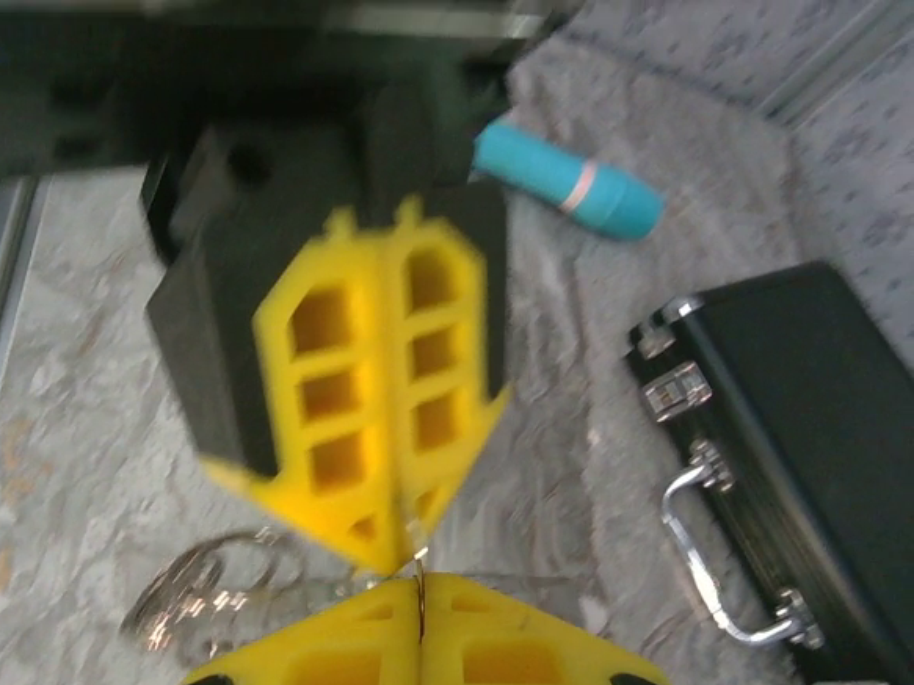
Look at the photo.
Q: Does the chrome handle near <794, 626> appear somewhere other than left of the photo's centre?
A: yes
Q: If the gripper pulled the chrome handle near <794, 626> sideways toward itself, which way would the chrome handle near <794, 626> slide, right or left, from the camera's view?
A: left
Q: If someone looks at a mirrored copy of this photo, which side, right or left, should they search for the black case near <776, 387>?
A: left
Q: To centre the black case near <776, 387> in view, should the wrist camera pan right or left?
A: right
